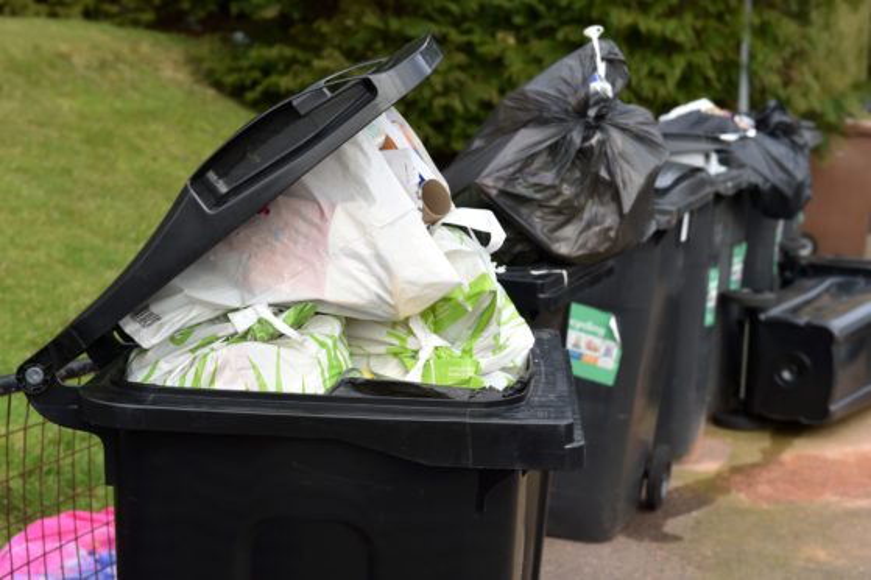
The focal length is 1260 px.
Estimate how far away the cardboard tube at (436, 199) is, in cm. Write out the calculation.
Edges: (430, 178), (434, 224)
True span ≈ 10.1 cm
Span in the image = sqrt((434 - 430)^2 + (224 - 178)^2) = 46 px
Depth = focal length * true span / span in the image = 1260 * 10.1 / 46 = 276.7 cm
